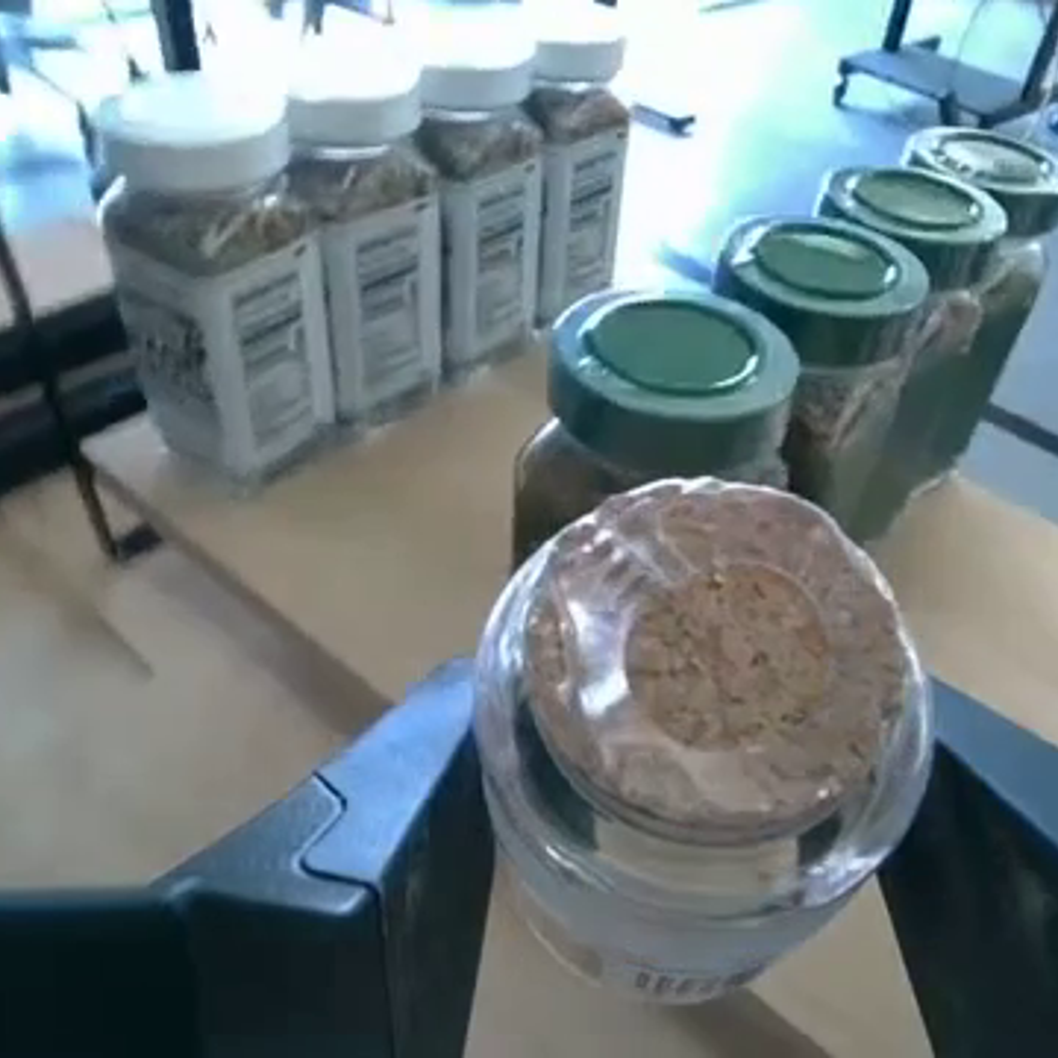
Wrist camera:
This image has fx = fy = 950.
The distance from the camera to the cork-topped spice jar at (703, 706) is 7 centimetres.
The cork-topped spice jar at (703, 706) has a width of 4 centimetres.
